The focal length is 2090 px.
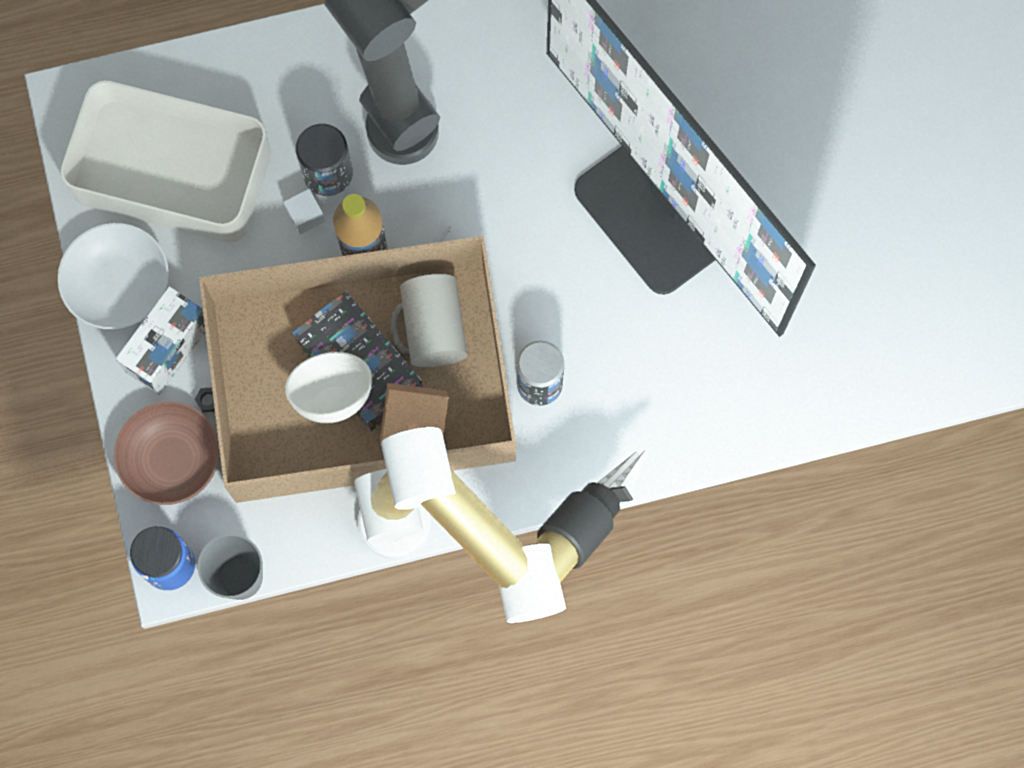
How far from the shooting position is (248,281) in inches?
115.85

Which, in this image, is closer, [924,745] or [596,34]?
[596,34]

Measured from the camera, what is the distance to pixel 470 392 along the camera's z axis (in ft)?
9.791

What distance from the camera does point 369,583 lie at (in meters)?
3.627

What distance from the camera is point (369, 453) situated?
116.67 inches

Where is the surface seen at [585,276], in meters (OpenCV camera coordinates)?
(0.106, -0.156, 3.028)

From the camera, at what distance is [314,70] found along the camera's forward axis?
3.106m

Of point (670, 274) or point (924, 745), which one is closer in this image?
point (670, 274)

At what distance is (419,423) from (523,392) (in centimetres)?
16.7

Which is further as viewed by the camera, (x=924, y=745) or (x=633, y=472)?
(x=924, y=745)

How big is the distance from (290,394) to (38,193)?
44.56 inches

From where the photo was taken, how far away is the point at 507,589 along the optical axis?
2661mm

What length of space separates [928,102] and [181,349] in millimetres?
1152

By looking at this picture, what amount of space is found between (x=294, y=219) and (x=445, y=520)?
2.000ft

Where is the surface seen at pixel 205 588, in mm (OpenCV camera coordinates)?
(-428, 286, 2921)

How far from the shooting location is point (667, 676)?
11.769 ft

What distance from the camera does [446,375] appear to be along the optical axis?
2990 mm
